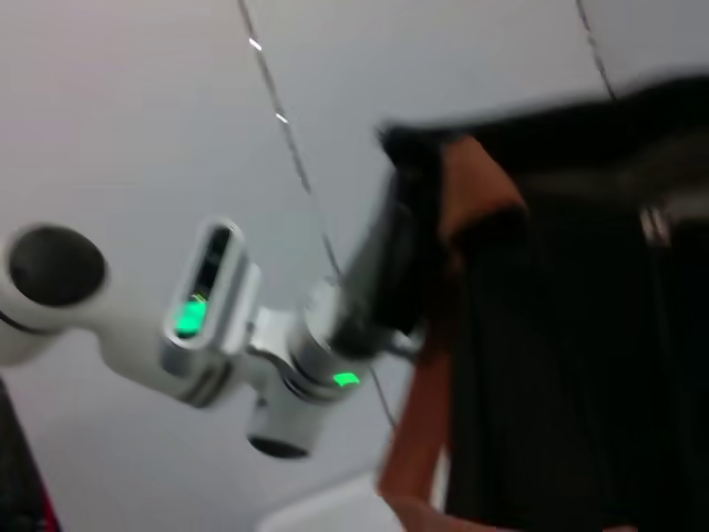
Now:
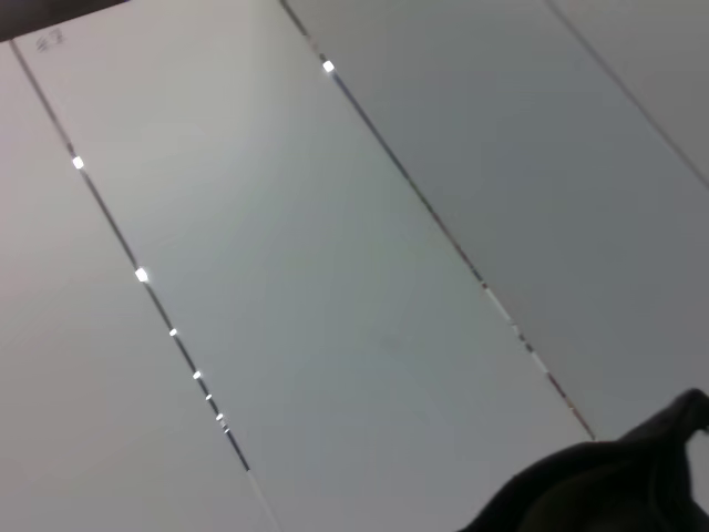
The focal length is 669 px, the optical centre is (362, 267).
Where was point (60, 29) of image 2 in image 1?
out of view
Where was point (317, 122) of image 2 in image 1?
out of view
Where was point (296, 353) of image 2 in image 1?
[360, 60]
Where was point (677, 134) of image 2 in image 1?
out of view
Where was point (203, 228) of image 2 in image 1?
out of view
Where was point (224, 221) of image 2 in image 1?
out of view
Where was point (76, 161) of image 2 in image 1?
out of view
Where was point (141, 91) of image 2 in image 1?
out of view
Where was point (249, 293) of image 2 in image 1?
out of view
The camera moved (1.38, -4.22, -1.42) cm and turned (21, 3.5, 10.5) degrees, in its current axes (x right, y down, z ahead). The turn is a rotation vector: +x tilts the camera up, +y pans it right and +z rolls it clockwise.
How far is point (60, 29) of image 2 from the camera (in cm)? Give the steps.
In image 1: out of view, so can't triangulate
Estimated depth: about 92.7 cm
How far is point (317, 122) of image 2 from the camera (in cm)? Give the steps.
In image 1: out of view, so can't triangulate
Estimated depth: about 93.9 cm
